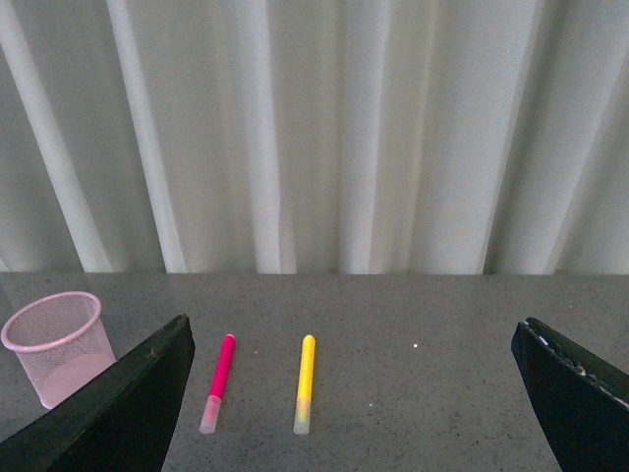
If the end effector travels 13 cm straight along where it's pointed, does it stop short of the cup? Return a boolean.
true
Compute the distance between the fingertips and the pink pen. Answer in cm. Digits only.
37.3
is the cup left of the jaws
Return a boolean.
true
